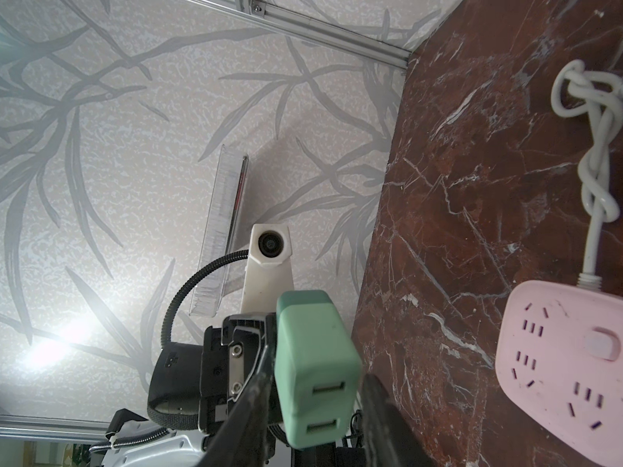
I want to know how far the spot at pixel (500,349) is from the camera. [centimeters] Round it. 24cm
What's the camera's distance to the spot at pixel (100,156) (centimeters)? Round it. 61cm
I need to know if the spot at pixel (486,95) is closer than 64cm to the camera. yes
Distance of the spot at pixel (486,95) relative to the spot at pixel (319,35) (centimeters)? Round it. 45cm
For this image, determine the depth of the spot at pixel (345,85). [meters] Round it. 0.67m
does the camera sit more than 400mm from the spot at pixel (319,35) yes
